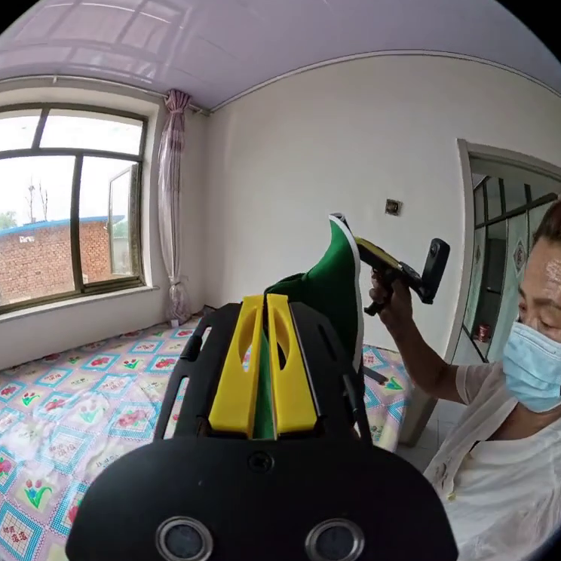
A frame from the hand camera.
Given the surface at column 289, row 195 and the surface at column 458, row 257, return the one farther from the camera.
Answer: surface at column 289, row 195
Determine whether the surface at column 268, row 201 is positioned at a distance of less than 0.9 meters from the camera. True or false?
Answer: false
camera to the surface at column 146, row 183 distance pls
Use metres. Just the number.
Answer: 1.74
Estimate the camera's range to the surface at column 193, row 297. Use metres. Just the number.
Answer: 2.27
Which is at a greater distance from the camera, the surface at column 394, row 381 or the surface at column 378, row 351?
Answer: surface at column 378, row 351
Work out how far the surface at column 378, row 351 is from the surface at column 193, row 297. Use metres. Just the number.
Answer: 1.96
The surface at column 268, row 201 to the surface at column 458, row 257, how far? Use metres. Just the number.
Answer: 1.48
